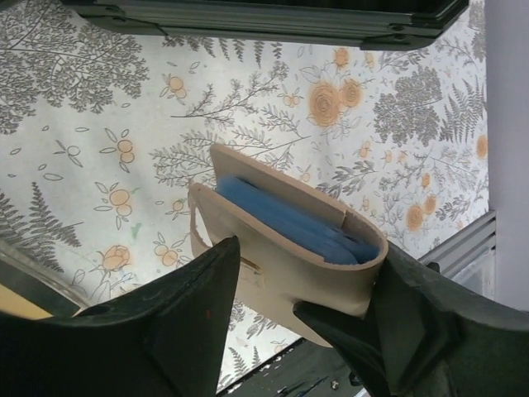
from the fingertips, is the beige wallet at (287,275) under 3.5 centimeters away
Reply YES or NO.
YES.
